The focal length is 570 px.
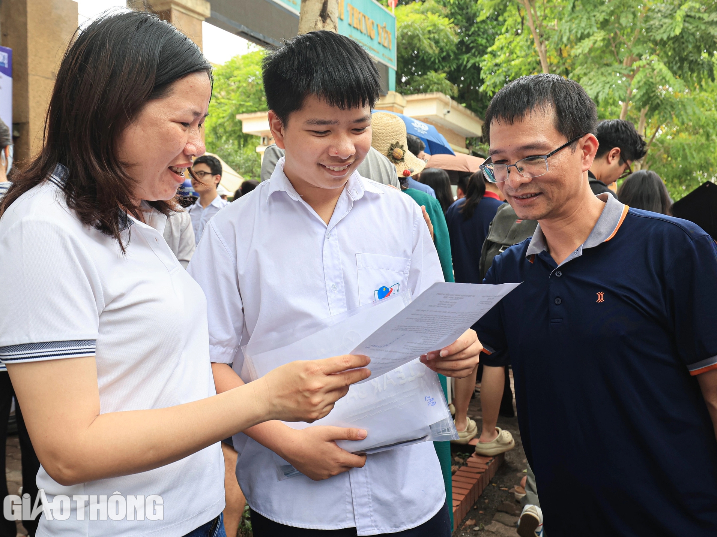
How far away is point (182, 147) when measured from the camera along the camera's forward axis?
1237mm

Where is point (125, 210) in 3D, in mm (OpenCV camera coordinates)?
(-501, -124, 1215)

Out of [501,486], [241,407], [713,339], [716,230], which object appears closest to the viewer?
[241,407]

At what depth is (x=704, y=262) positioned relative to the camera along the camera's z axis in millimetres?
1459

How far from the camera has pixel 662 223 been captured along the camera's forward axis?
1.55m

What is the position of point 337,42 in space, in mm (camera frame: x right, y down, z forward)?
(-59, -639, 1598)

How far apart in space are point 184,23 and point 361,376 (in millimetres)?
6427

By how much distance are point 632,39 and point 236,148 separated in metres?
20.3

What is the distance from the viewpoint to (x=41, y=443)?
1.00 m

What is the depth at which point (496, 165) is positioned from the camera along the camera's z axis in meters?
1.79

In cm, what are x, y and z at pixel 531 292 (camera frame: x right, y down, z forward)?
(52, 7, 172)

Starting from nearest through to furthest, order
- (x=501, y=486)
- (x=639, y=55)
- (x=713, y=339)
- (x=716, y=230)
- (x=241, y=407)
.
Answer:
(x=241, y=407), (x=713, y=339), (x=501, y=486), (x=716, y=230), (x=639, y=55)

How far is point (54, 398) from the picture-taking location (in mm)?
994

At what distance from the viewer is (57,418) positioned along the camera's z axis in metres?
0.99

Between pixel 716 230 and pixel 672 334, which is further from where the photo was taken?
pixel 716 230

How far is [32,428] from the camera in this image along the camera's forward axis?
1.00 metres

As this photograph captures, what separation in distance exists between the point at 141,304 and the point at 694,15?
10470 millimetres

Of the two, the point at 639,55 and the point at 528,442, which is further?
the point at 639,55

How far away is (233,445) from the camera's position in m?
1.65

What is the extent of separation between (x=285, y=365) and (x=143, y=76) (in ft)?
2.21

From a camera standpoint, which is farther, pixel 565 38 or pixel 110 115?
pixel 565 38

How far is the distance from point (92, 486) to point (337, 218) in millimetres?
898

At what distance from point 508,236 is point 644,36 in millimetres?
7612
